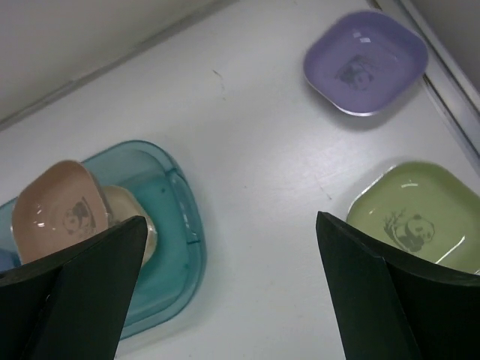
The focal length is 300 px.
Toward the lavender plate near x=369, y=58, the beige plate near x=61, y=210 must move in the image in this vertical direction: up.
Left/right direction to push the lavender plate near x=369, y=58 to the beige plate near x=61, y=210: left.
